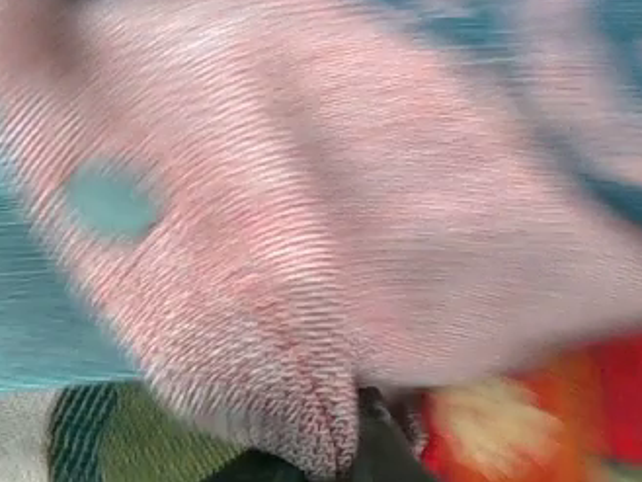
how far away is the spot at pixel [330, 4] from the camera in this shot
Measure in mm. 160 millimetres, roughly.
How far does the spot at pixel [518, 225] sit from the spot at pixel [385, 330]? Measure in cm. Around 3.6 centimetres, point to point.
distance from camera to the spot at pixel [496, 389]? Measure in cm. Roughly 16.8 centimetres from the viewpoint.
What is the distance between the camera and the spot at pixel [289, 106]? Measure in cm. It's about 14.9 centimetres away.
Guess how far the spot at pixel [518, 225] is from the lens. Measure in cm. It's 15.8 centimetres away.
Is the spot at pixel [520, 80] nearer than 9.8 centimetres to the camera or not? No.
